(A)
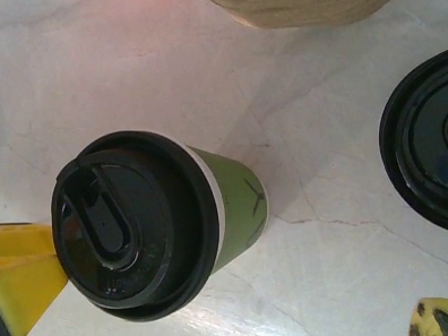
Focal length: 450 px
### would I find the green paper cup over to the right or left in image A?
left

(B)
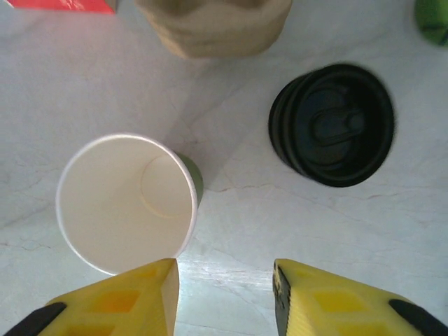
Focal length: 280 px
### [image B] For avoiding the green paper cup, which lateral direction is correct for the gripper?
left

